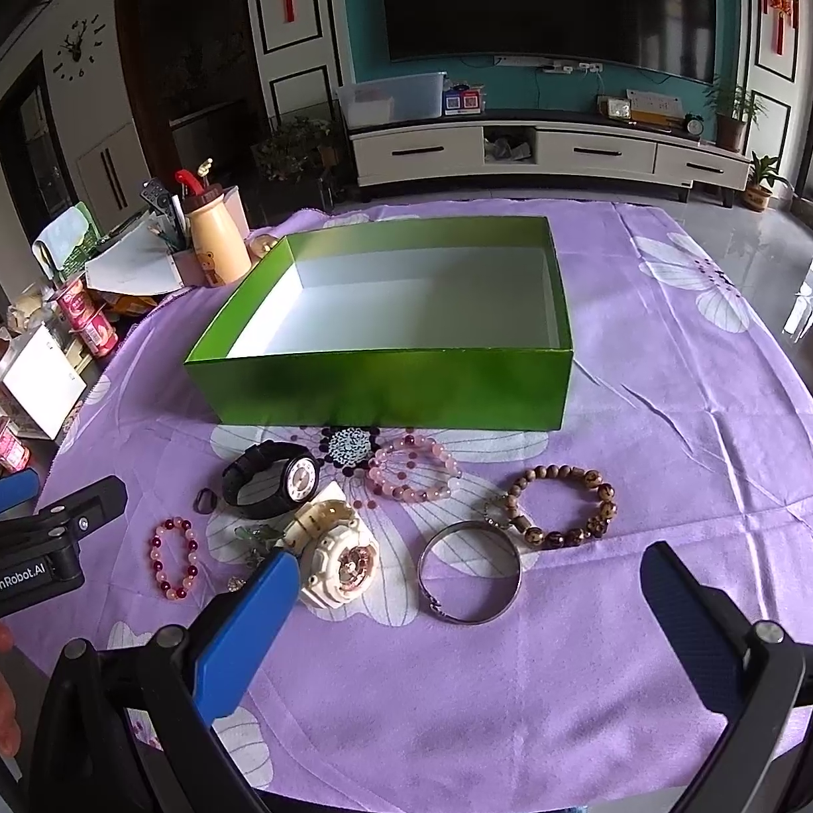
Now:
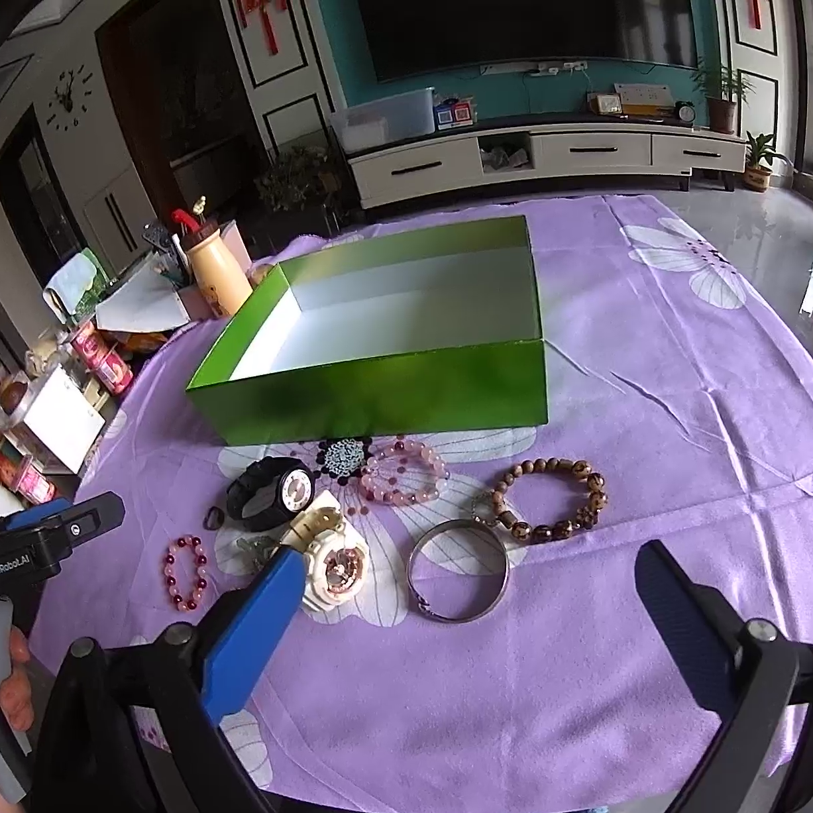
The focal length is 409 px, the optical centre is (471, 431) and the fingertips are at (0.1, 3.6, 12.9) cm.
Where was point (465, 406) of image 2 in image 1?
[478, 406]
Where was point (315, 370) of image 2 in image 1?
[323, 356]
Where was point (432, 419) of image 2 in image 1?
[443, 415]
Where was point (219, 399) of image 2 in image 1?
[216, 375]
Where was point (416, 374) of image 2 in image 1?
[428, 369]
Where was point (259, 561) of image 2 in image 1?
[258, 551]
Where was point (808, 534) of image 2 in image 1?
[795, 556]
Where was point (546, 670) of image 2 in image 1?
[554, 673]
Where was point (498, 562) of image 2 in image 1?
[510, 565]
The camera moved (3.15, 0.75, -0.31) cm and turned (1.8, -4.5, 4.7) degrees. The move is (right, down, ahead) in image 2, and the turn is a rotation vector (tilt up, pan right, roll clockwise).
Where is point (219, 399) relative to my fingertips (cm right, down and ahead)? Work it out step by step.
In image 1: (216, 375)
Lens distortion: too large to triangulate
Estimated depth ≈ 27.6 cm
Right of the camera ≈ -19.8 cm
Down from the camera ≈ -2.5 cm
Offset = (right, down, depth) - fingertips = (-19.8, -2.5, 27.6) - (0.1, 3.6, 12.9) = (-19.9, -6.1, 14.7) cm
Between the fingers? no
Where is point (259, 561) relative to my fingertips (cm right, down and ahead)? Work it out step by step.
In image 1: (258, 551)
Lens distortion: too large to triangulate
Estimated depth ≈ 23.3 cm
Right of the camera ≈ -14.0 cm
Down from the camera ≈ 8.6 cm
Offset = (right, down, depth) - fingertips = (-14.0, 8.6, 23.3) - (0.1, 3.6, 12.9) = (-14.1, 5.0, 10.4) cm
Between the fingers? no
